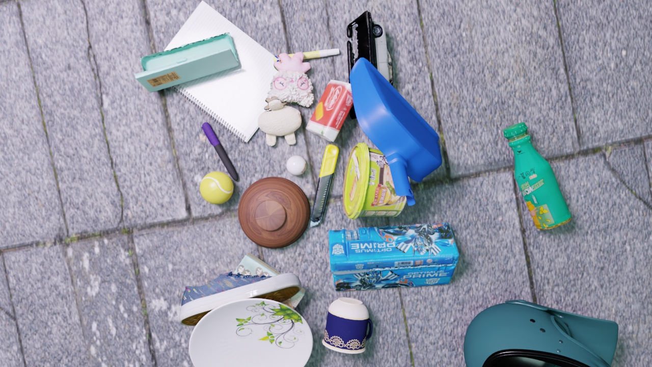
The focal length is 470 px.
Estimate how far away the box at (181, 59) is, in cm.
89.4
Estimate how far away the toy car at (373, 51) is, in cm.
91.5
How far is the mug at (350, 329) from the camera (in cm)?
92.9
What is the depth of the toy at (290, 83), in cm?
92.2
